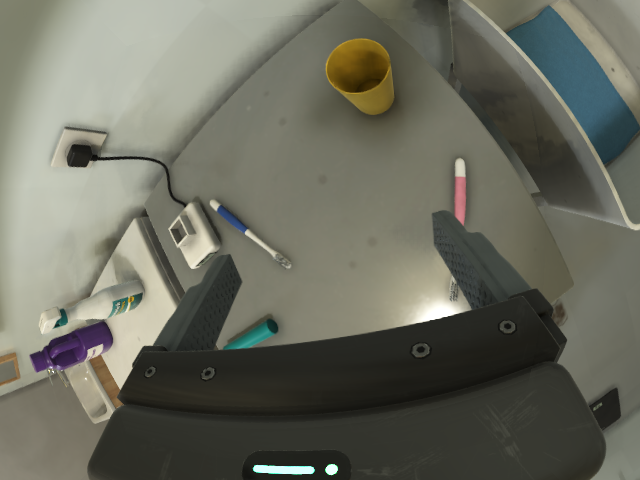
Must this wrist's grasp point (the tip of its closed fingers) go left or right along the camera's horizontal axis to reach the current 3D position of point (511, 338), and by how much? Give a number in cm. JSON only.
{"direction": "right", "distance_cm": 3.5}

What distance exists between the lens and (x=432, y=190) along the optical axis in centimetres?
35.4

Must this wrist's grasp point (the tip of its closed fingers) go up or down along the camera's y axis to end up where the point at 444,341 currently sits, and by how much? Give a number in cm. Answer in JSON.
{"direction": "down", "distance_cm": 1.7}

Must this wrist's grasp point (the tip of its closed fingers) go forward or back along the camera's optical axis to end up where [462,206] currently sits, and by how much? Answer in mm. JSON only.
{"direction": "forward", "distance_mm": 180}

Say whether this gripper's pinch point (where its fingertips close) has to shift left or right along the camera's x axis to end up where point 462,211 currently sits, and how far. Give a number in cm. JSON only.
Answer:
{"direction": "right", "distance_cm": 17.6}

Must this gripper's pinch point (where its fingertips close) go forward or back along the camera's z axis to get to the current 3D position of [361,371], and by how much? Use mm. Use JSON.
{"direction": "back", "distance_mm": 98}

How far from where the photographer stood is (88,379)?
3.888 feet

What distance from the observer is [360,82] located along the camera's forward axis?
14.26 inches

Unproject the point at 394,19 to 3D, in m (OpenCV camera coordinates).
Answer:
(0.171, -0.507, 0.508)

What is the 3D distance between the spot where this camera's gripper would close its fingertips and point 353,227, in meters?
0.25

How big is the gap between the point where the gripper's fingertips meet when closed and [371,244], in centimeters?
24.8

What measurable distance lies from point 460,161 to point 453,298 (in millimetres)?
182

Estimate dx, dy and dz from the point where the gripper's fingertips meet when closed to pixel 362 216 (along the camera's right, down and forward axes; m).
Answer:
(0.053, -0.038, 0.240)

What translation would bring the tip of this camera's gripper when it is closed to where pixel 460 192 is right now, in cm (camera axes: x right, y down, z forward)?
(17.3, -6.6, 17.9)

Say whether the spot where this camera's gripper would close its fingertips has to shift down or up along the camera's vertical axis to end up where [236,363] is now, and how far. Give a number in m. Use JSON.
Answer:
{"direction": "down", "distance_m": 0.025}

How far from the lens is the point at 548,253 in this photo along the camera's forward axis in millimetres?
302

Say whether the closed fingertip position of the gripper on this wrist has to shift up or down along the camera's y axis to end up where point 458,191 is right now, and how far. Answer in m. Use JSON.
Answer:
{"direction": "up", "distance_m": 0.067}

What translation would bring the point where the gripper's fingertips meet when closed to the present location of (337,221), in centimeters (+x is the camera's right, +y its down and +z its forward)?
(1.9, -3.1, 25.3)
